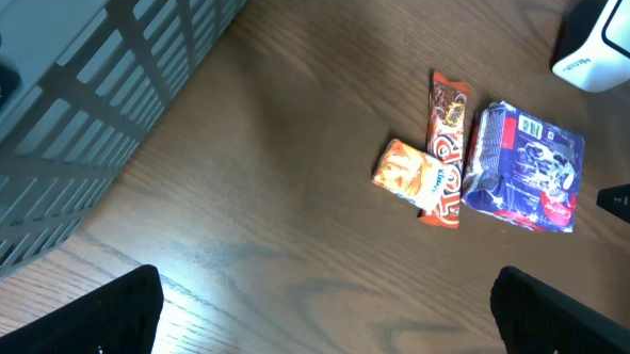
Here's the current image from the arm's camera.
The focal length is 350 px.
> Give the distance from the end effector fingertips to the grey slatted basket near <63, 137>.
15.8 centimeters.
